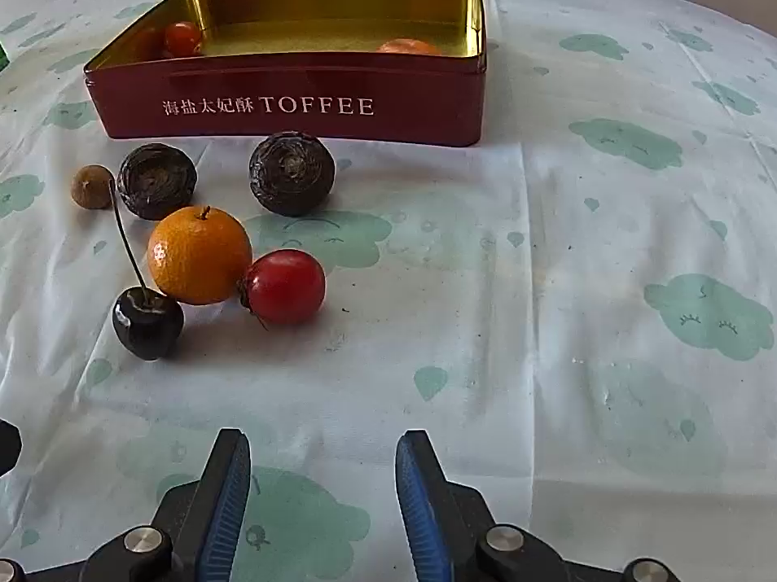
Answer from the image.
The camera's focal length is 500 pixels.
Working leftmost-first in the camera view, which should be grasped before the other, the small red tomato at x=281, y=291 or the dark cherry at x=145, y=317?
the dark cherry

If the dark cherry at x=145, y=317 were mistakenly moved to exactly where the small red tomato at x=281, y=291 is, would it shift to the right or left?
right

